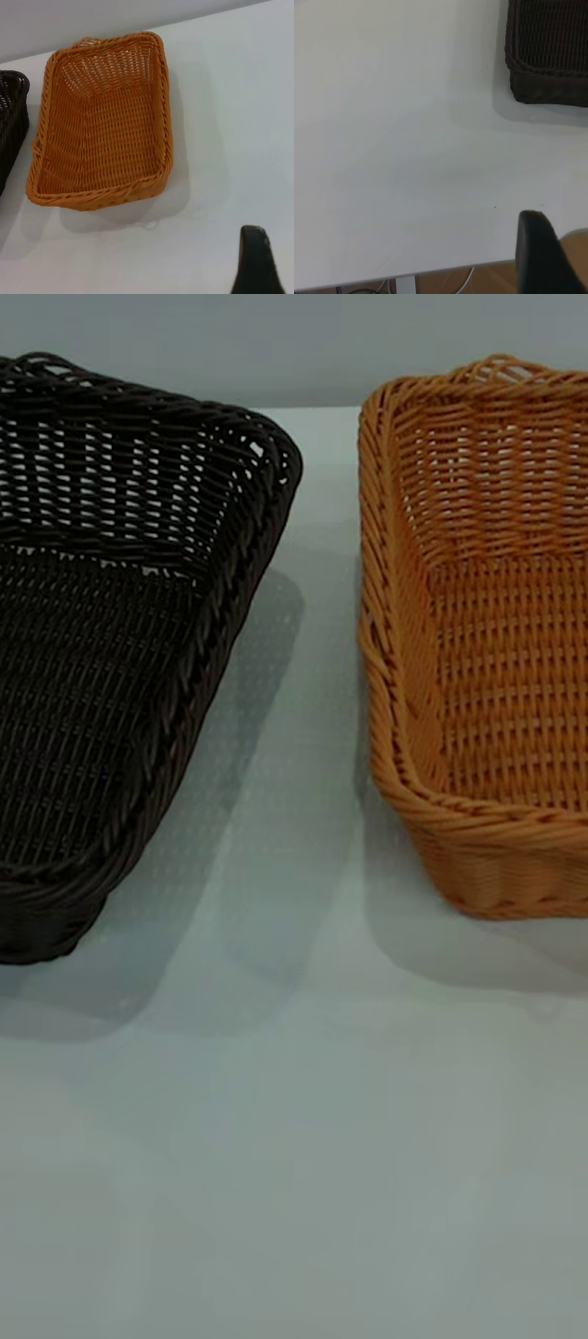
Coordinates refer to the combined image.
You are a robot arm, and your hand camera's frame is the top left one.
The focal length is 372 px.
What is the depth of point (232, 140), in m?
0.53
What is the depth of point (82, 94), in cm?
62.2
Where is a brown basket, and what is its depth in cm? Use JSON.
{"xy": [103, 122], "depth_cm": 59.1}
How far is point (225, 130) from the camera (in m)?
0.54
